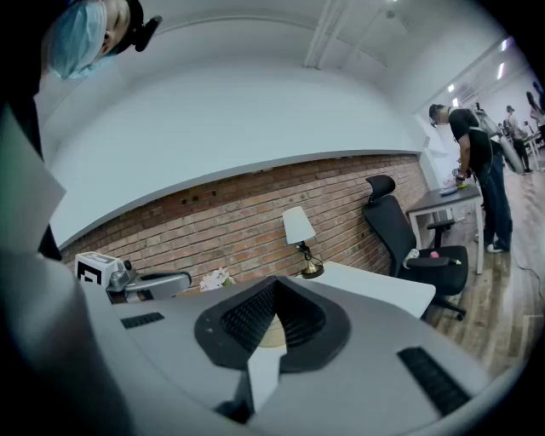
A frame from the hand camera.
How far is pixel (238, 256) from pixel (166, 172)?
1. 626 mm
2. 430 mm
1
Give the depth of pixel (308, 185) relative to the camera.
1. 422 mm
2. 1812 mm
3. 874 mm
3
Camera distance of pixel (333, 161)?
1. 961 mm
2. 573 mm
1
